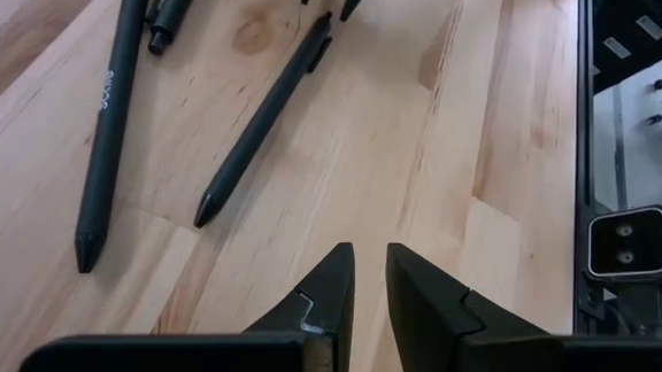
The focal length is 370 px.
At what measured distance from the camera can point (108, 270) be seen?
140 mm

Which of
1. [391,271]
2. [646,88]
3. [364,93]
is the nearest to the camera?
[391,271]

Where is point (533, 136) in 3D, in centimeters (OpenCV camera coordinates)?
(15.4, -3.8, 27.7)

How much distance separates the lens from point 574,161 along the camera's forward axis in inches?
11.36

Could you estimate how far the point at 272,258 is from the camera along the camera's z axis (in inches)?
6.54

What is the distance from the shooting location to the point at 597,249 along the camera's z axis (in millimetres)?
237

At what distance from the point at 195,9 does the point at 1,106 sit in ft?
0.312

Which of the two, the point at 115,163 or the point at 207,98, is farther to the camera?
the point at 207,98

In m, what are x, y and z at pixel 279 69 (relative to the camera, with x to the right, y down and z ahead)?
(-0.027, -0.062, 0.202)

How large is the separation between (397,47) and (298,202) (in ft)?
0.435

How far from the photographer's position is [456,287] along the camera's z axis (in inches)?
2.94

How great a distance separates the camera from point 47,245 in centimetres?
13.5

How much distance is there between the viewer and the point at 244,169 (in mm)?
174

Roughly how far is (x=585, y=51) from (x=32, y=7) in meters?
0.427

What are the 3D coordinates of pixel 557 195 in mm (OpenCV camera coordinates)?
(167, 7, 266)

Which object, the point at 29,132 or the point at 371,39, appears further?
the point at 371,39

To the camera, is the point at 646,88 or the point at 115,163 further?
the point at 646,88

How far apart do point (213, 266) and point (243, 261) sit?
0.013m

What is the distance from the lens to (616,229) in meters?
0.233

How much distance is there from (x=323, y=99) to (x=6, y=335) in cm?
16.4

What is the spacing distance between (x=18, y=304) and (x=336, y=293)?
0.121m

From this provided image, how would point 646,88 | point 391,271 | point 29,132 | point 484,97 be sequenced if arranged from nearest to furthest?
point 391,271 < point 29,132 < point 484,97 < point 646,88

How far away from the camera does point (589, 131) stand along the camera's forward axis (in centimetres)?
31.1
